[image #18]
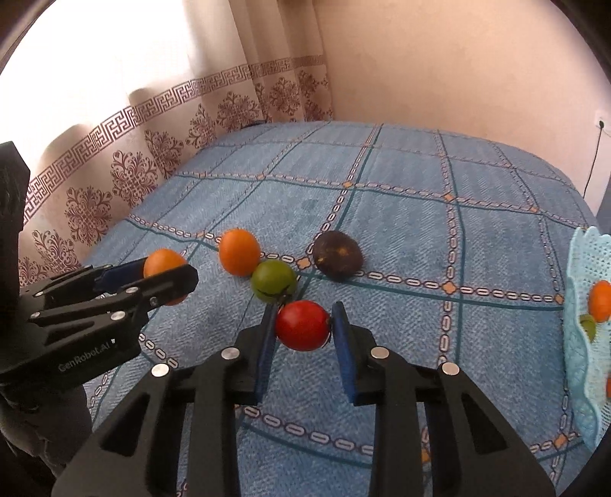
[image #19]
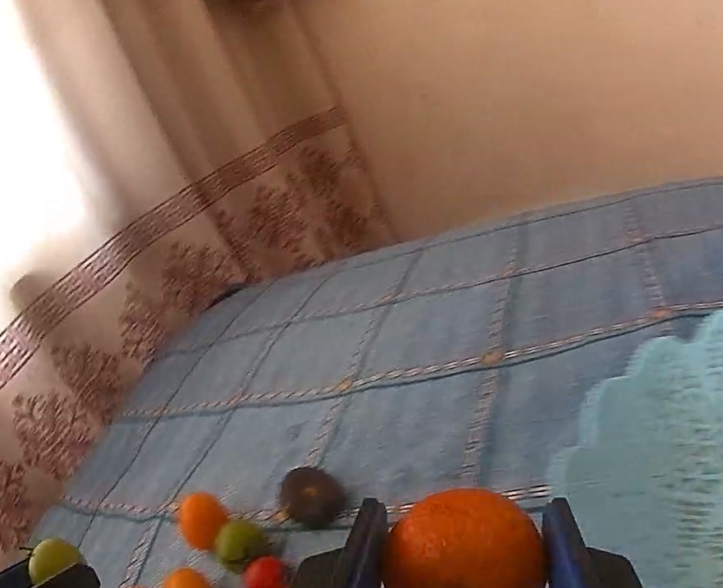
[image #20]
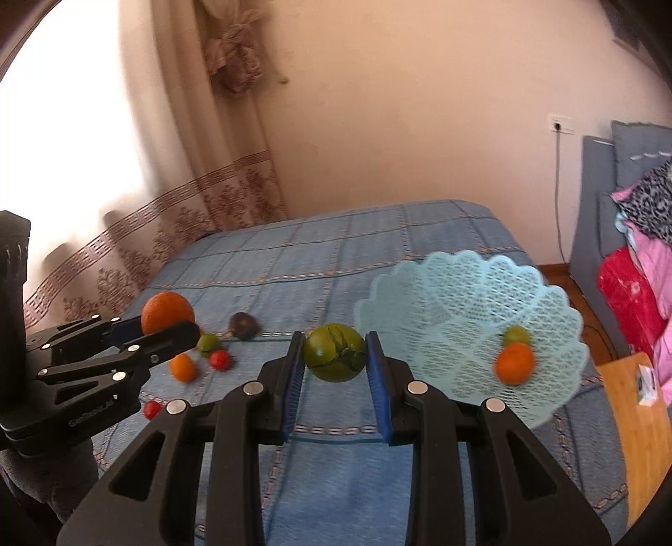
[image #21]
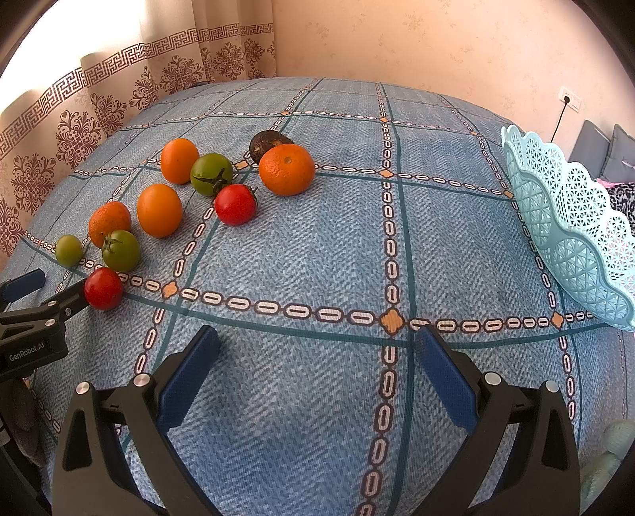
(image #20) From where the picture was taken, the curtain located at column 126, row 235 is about 0.543 m away.
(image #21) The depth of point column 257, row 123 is 0.259 m.
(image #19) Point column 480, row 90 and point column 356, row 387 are 0.931 m apart.
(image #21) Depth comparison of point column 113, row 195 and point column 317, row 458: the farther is point column 113, row 195.
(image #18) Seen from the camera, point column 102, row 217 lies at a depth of 0.367 m.
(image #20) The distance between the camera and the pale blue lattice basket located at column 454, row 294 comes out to 0.273 m.
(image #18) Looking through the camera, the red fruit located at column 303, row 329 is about 0.106 m away.
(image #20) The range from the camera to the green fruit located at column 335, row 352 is 0.108 m.
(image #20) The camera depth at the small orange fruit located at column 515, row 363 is 0.164 m.
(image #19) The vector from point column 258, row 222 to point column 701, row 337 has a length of 0.854 m.
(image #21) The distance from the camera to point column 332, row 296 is 0.124 m.
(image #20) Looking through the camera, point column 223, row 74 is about 0.783 m away.
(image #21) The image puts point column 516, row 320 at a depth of 0.105 m.
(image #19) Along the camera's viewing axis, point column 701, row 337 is 0.200 m out.
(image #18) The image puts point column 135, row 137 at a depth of 0.326 m.
